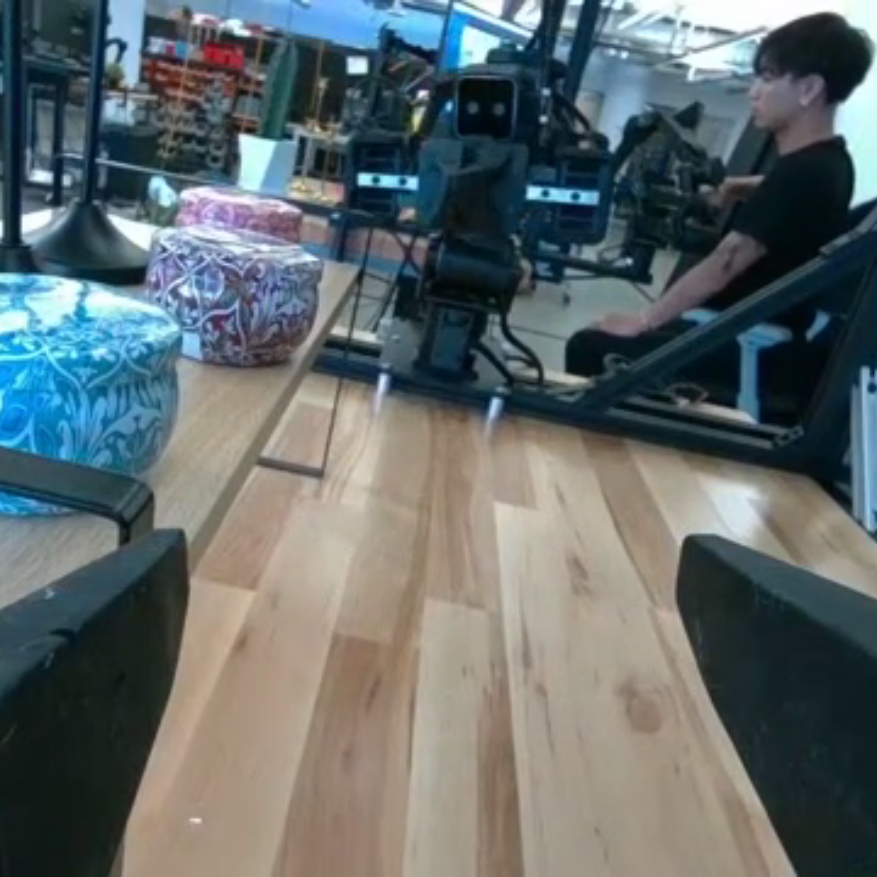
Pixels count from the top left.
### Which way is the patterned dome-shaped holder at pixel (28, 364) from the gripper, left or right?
left

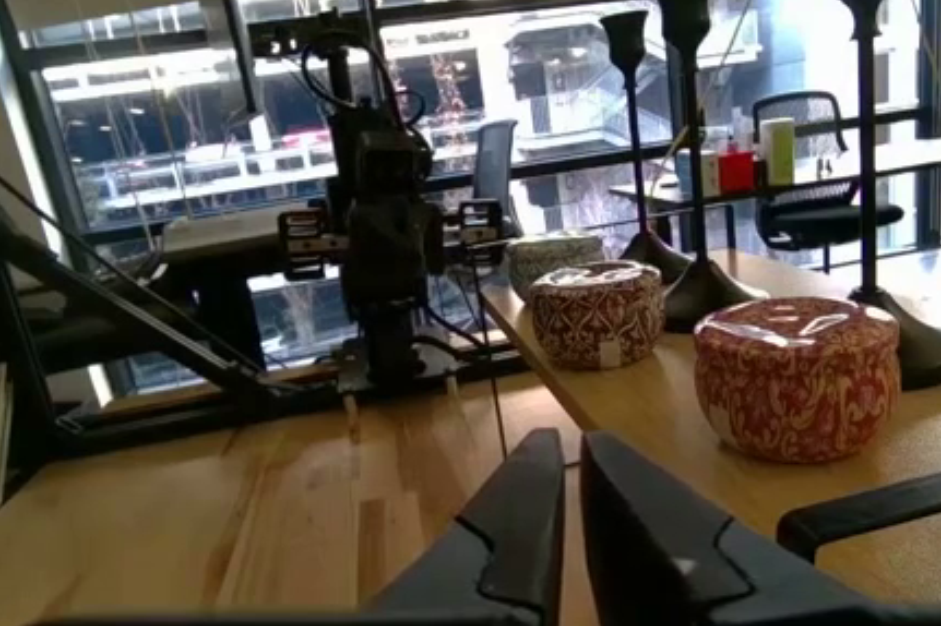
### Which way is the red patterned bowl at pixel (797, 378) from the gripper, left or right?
right

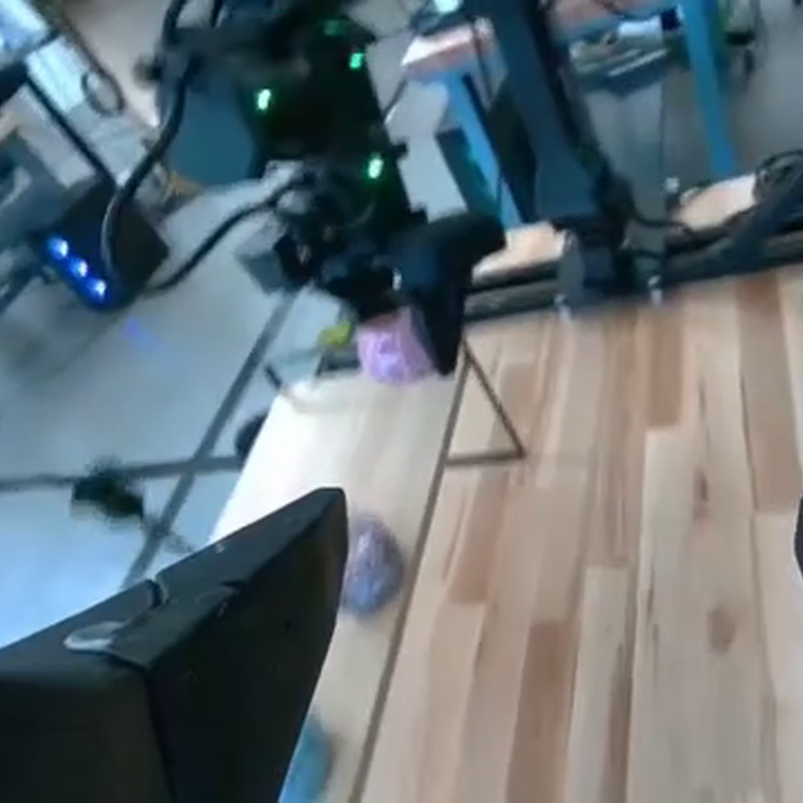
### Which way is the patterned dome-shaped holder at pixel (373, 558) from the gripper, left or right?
left

